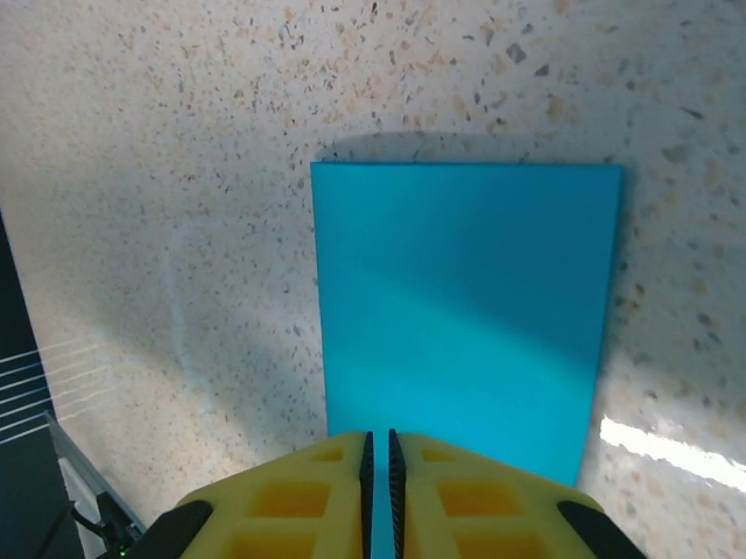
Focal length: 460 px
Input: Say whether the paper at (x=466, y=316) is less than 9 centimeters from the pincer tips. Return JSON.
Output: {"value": true}
